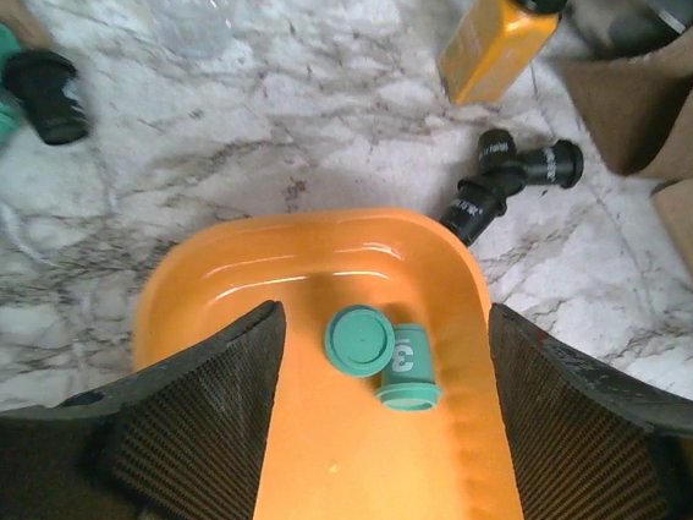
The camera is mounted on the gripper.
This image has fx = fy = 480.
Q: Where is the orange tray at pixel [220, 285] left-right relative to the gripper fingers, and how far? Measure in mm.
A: 84 to the left
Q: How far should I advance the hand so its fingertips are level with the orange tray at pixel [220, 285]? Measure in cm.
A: 6.8
